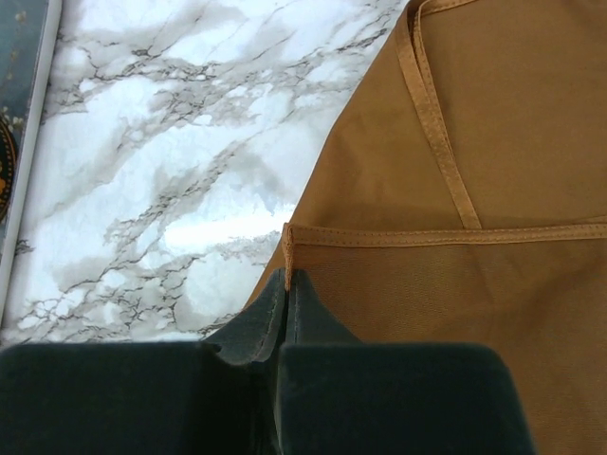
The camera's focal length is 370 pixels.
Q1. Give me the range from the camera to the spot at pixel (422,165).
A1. It's about 21.1 cm away.

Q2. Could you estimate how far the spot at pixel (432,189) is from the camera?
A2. The camera is 21.0 cm from the spot at pixel (432,189).

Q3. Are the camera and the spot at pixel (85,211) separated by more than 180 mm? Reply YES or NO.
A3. YES

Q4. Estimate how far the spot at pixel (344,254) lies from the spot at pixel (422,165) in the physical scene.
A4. That's roughly 6.8 cm.

